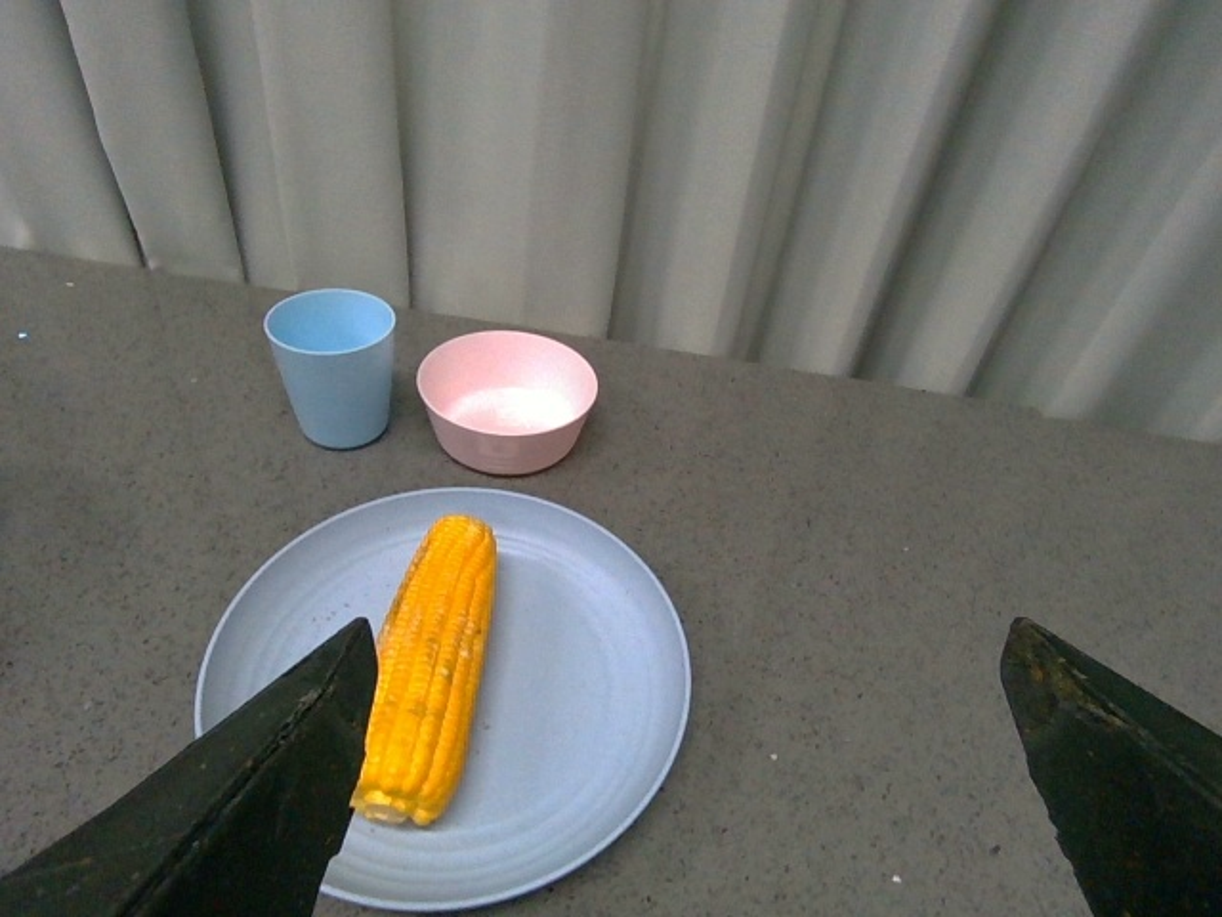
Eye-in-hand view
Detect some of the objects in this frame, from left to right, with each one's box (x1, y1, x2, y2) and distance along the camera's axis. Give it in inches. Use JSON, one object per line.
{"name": "light blue plate", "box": [195, 489, 691, 911], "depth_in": 14.6}
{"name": "blue cup", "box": [263, 288, 395, 449], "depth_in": 19.8}
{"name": "pink bowl", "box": [416, 331, 598, 476], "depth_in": 21.8}

